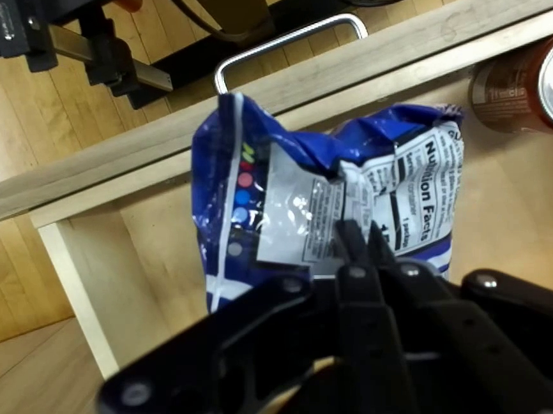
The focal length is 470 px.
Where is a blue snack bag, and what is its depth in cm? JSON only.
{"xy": [283, 182], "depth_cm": 16.6}
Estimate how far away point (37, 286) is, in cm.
120.1
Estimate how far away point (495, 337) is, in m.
0.095
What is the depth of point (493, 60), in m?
0.299
